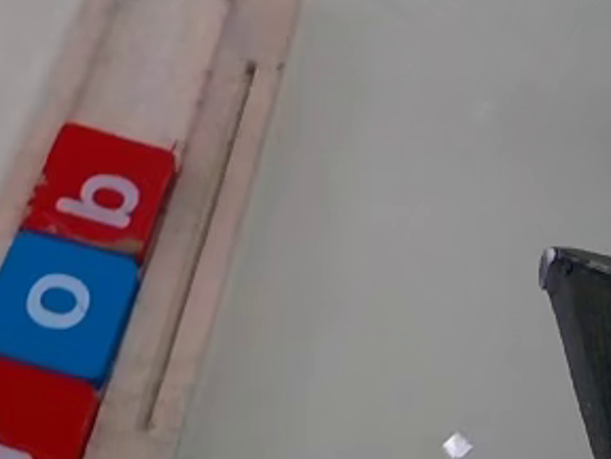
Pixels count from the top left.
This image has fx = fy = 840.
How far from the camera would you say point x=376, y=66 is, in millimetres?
240 mm from the camera.
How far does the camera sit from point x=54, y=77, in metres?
It's 0.221 m away.
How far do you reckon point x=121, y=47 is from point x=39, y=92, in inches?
Estimated: 1.1 in.
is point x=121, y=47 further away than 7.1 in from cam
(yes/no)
yes
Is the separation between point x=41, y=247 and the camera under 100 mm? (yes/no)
no
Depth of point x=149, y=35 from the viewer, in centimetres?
23.3 cm, roughly.
